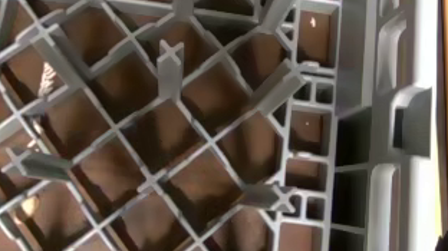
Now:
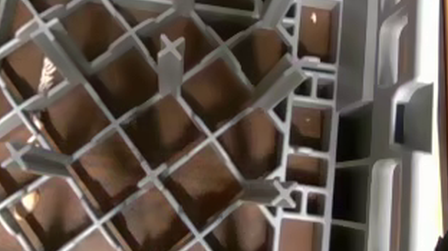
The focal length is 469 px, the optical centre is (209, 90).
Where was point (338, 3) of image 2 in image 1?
[337, 8]
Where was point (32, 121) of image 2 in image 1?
[32, 125]
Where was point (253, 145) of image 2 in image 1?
[252, 150]
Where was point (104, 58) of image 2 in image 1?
[103, 62]
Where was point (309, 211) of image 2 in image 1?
[308, 216]
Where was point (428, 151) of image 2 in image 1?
[427, 155]
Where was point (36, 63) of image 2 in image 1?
[36, 68]
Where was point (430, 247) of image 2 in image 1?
[429, 250]
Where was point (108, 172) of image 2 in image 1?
[108, 177]
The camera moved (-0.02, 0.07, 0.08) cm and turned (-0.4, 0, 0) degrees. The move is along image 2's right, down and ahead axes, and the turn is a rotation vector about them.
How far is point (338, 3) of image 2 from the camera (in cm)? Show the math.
Same point in image 1: (337, 8)
Lens distortion: small
Corrected for the turn = (337, 8) rotated by (0.4, 0, 0) degrees = (337, 5)
Shift in y = 5 - 3 = 2 px, too small to triangulate
Depth by eye ~ 29.3 cm
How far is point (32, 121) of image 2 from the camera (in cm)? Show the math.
Same point in image 1: (32, 125)
Lens distortion: small
Corrected for the turn = (32, 125) rotated by (0.4, 0, 0) degrees = (32, 122)
Shift in y = 122 - 121 = 1 px, too small to triangulate
Depth by eye ~ 27.0 cm
